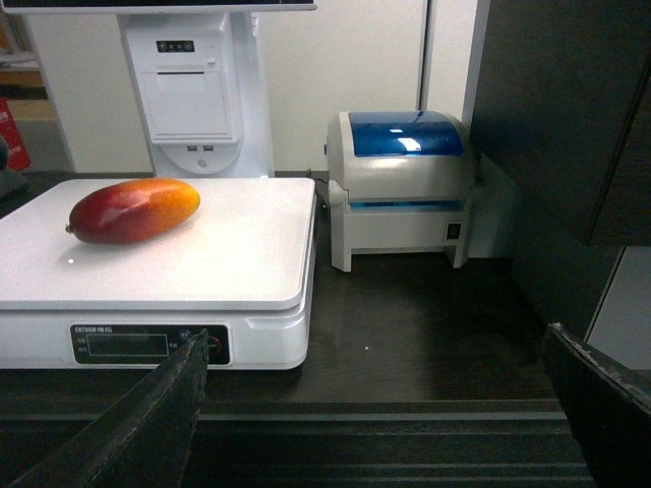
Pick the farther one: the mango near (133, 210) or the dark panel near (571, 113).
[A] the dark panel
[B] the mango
B

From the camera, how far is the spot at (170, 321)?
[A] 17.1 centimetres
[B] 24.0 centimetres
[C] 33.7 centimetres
C

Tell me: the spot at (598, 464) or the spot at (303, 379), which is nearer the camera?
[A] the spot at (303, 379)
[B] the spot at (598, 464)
B

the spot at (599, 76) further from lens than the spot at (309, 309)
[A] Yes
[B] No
B

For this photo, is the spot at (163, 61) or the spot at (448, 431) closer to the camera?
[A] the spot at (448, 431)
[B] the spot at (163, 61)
A

